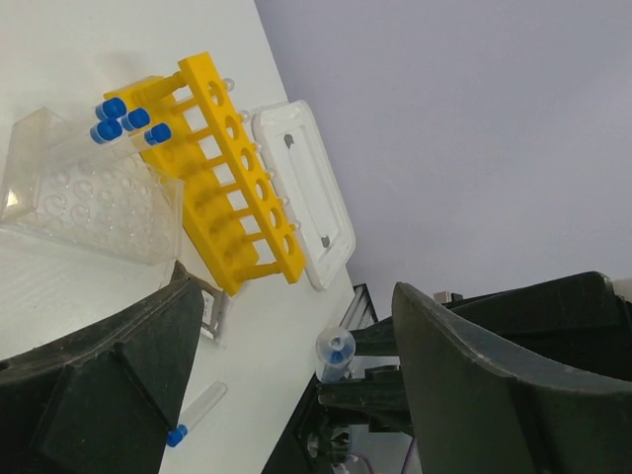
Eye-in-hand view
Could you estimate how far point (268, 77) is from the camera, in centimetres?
roughly 69.1 centimetres
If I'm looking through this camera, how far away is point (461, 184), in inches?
roughly 30.3 inches
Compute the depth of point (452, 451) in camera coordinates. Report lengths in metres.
roughly 0.083 metres
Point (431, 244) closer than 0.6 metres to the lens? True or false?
false
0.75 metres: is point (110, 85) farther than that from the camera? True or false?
false
